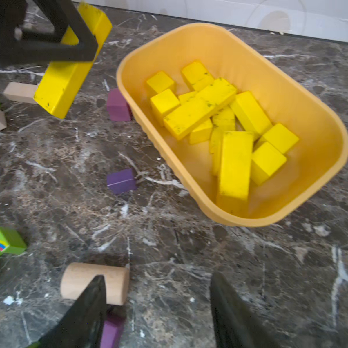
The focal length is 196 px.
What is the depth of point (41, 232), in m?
0.23
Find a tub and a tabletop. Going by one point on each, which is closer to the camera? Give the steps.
Tub: at (325, 180), depth ≈ 16.9 cm
Tabletop: at (272, 271), depth ≈ 20.2 cm
Depths: 16.9 < 20.2
Answer: tub
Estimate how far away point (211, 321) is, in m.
0.19
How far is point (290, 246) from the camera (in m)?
0.21
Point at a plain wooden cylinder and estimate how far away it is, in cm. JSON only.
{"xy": [79, 280], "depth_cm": 18.4}
